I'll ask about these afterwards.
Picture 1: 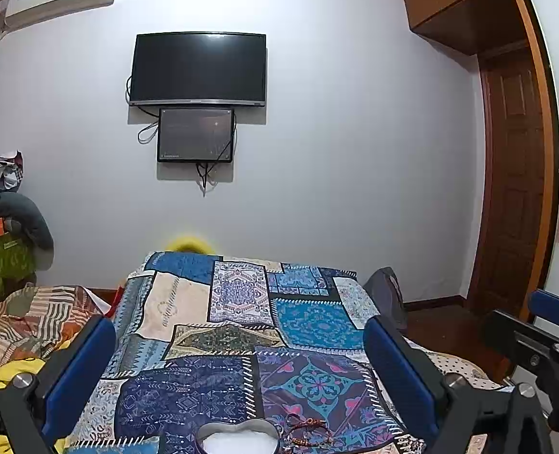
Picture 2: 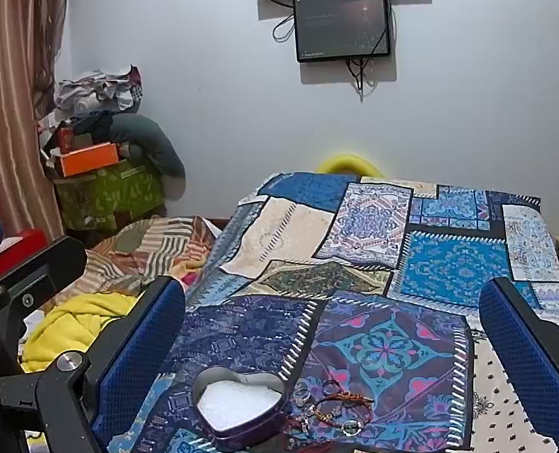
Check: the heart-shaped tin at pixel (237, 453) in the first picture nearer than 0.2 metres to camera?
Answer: no
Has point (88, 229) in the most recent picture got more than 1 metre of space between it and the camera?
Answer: yes
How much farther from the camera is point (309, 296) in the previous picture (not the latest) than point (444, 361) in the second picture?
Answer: 0.50 metres
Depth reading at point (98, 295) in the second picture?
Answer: 0.70 metres
